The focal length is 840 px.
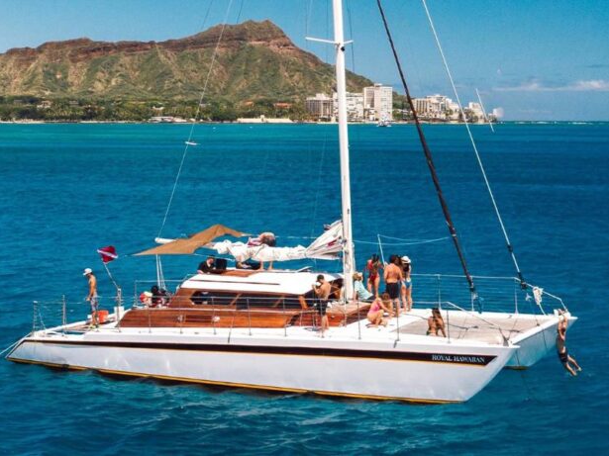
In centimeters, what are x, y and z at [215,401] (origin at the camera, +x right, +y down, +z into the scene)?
(-217, 423, 2045)

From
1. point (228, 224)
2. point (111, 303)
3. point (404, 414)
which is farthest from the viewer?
point (228, 224)

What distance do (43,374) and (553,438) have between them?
13.2 meters

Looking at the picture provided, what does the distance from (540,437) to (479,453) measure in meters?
1.73

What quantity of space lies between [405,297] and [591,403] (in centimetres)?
551

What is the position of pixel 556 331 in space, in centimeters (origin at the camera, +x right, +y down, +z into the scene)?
(641, 265, 2127)

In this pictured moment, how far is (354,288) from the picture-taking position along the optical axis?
73.5 feet

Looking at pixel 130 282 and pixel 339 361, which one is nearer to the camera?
pixel 339 361

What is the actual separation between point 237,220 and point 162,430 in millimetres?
36153

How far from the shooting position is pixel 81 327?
75.9 feet

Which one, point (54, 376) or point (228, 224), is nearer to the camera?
point (54, 376)

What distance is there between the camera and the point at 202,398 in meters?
20.6

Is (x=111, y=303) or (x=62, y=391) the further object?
(x=111, y=303)

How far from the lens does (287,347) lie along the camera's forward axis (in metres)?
19.7

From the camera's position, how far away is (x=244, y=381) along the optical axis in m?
20.6

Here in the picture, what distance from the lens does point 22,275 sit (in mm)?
35840

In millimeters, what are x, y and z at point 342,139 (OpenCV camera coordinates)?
(939, -2199, 20881)

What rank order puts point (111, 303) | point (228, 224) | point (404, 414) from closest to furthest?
point (404, 414) < point (111, 303) < point (228, 224)

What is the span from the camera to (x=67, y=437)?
18927 mm

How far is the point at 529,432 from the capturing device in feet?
62.6

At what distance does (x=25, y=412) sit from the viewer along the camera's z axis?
20.4m

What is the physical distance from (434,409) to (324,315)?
3.44m

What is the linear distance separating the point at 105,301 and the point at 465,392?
16.0m
